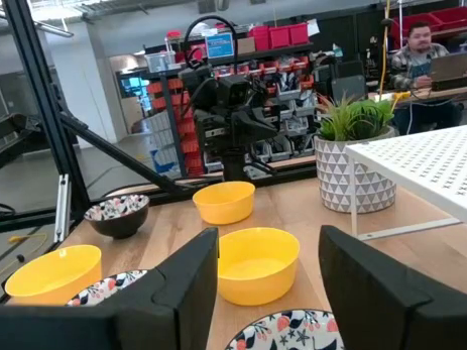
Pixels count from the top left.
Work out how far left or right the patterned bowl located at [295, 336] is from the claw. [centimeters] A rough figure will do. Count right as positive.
+4
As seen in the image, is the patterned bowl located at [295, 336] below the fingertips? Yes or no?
yes
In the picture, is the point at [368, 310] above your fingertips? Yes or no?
no
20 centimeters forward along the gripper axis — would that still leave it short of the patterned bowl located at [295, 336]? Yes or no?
no
